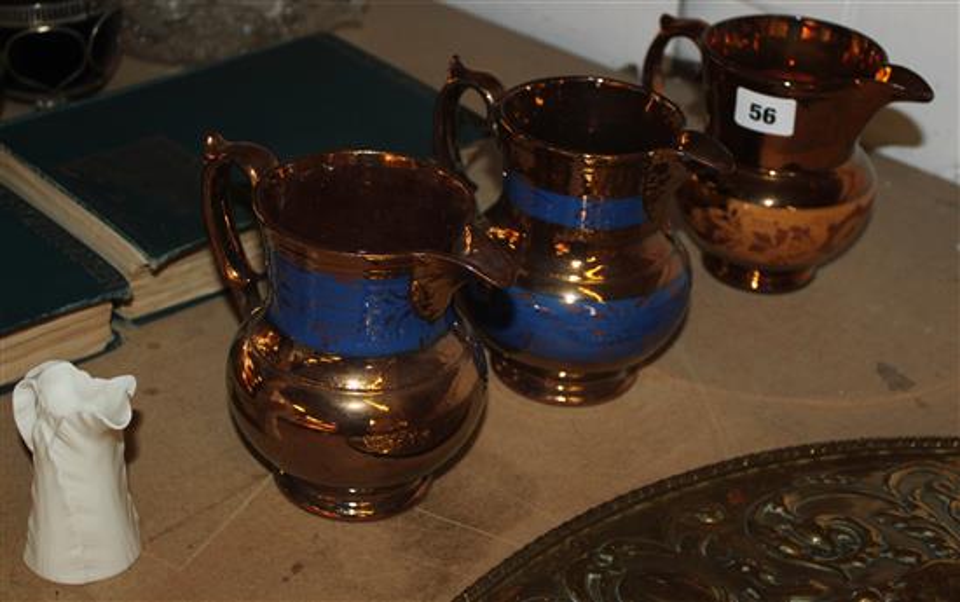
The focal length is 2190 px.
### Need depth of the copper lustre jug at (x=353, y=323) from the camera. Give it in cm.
Approximately 96.9 centimetres.

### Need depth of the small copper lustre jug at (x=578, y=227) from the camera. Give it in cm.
Approximately 105.5 centimetres.

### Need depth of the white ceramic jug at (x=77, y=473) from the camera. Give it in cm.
Approximately 96.7 centimetres.

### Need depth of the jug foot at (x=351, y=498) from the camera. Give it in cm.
Approximately 103.6 centimetres.

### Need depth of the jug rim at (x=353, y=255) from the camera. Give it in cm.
Approximately 94.0 centimetres.

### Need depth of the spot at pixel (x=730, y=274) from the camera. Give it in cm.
Approximately 124.6 centimetres.

